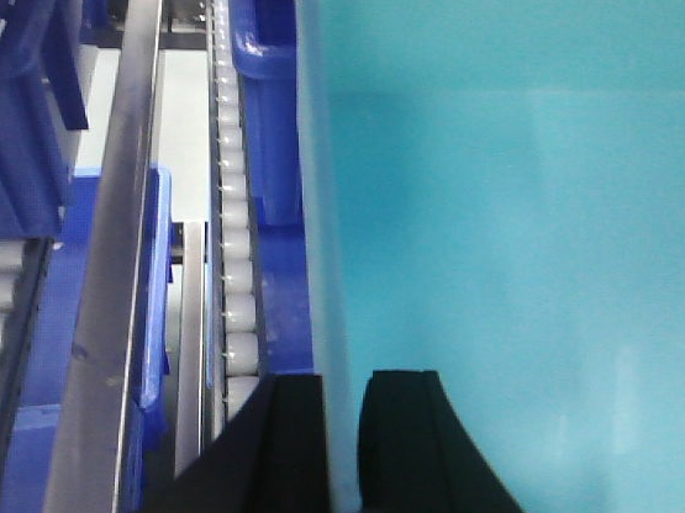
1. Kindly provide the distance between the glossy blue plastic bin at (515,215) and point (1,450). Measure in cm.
Approximately 35.2 centimetres
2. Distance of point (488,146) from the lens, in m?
Approximately 0.220 metres
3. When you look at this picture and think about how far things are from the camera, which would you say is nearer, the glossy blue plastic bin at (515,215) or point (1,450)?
The glossy blue plastic bin at (515,215)
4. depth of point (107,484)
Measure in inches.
Approximately 13.1 inches
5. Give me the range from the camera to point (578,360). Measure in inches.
Approximately 8.1 inches
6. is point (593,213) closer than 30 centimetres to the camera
Yes
